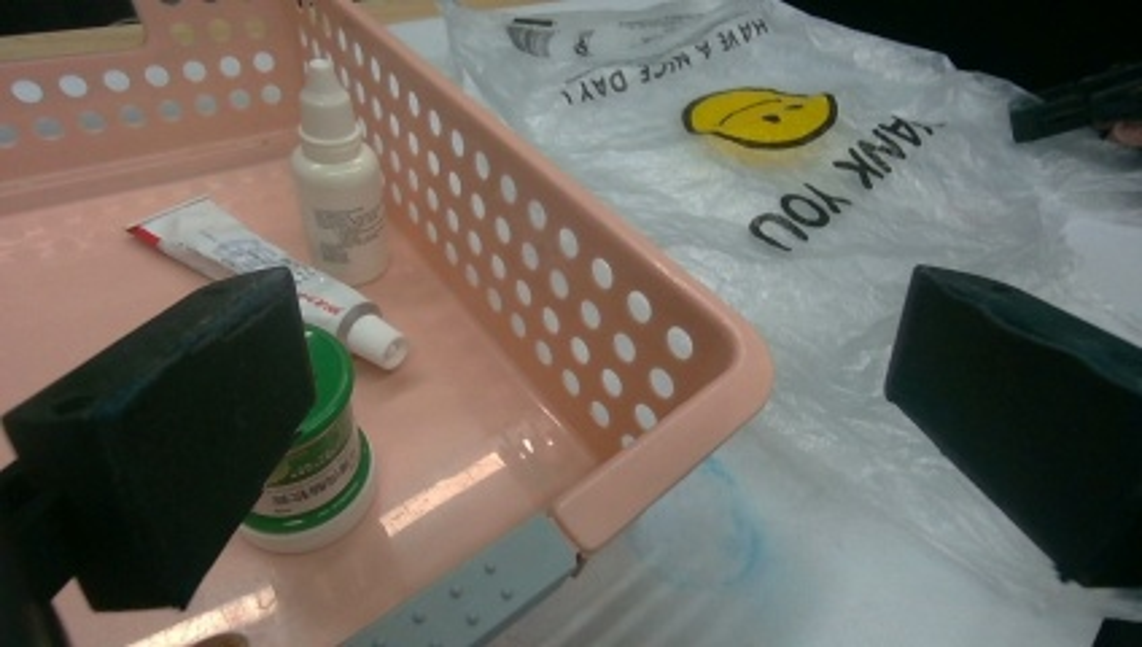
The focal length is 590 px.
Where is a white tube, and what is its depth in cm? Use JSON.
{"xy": [195, 233], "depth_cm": 22.7}
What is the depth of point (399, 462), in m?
0.187
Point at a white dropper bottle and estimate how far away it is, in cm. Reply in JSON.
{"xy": [335, 160], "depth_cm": 20.2}
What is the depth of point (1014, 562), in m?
0.197
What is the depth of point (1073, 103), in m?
0.407
